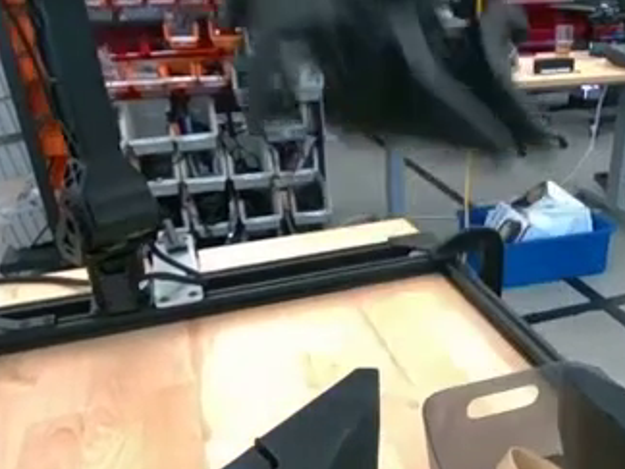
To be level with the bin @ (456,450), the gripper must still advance 27.9 cm.
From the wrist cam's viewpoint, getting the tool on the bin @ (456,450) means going down.
